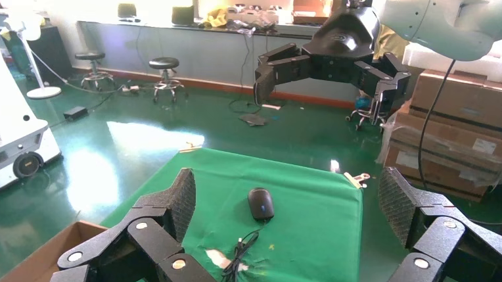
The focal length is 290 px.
Query: What size is the black mouse at (260,204) along its longest edge?
Result: About 8.4 cm.
Query: For my lab report, what is the width of the black mouse at (260,204)?
Result: About 5.5 cm.
Query: Say the depth of the black mouse at (260,204).
Result: About 67.6 cm.
